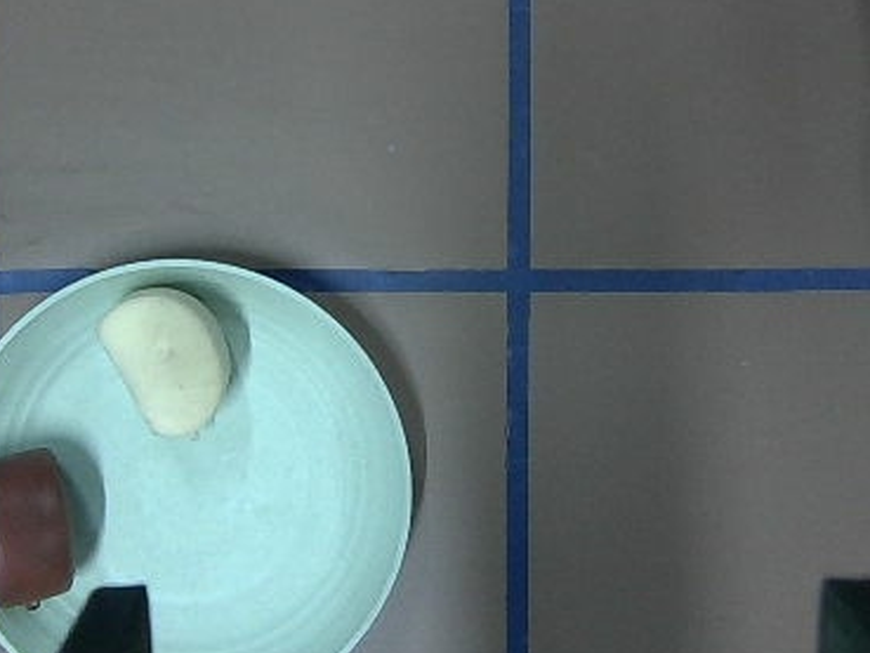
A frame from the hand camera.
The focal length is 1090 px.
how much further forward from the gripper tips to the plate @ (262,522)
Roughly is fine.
317 mm.

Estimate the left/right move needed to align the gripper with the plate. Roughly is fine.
71 mm to the left.

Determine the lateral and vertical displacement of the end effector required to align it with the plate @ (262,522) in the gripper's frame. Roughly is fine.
71 mm to the left, 112 mm down.

